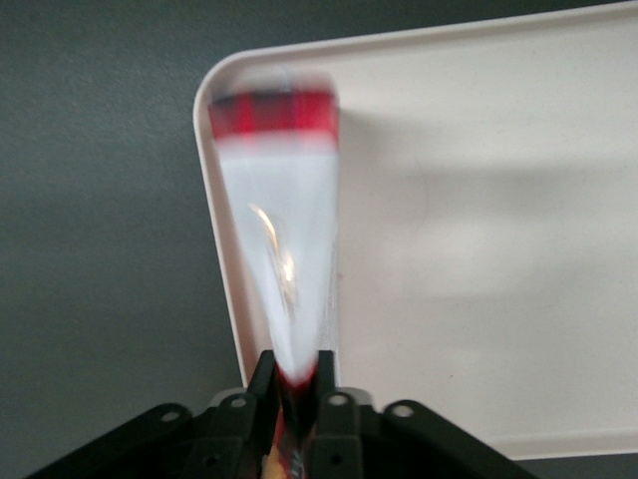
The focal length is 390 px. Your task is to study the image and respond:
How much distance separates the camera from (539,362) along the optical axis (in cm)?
24.5

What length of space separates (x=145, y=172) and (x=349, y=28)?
0.138 m

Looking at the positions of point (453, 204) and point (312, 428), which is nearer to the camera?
point (312, 428)

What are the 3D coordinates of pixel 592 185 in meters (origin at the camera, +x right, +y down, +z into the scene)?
(0.152, -0.033, 0.215)

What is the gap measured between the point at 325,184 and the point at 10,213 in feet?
0.702

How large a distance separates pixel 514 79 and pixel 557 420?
218mm

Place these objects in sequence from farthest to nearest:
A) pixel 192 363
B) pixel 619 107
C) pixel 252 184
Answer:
pixel 192 363, pixel 619 107, pixel 252 184

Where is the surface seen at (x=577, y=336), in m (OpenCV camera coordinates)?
(0.160, 0.057, 0.239)

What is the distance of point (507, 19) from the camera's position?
0.633 feet

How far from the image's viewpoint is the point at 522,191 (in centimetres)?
21.7

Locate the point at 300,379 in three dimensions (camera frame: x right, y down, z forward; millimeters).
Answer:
(-7, 47, 133)

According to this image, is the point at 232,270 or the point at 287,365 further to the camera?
the point at 232,270

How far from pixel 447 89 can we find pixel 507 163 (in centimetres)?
5.3

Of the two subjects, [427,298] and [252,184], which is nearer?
[252,184]

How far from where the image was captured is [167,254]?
23.6cm

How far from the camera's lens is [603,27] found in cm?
19.5

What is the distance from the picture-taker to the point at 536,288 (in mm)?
232

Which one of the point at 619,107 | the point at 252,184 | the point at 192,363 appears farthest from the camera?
the point at 192,363

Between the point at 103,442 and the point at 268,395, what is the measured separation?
1.94 inches

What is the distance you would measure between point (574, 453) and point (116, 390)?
12.28 inches

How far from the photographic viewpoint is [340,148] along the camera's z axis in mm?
215

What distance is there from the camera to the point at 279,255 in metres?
0.133

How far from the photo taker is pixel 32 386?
264 millimetres
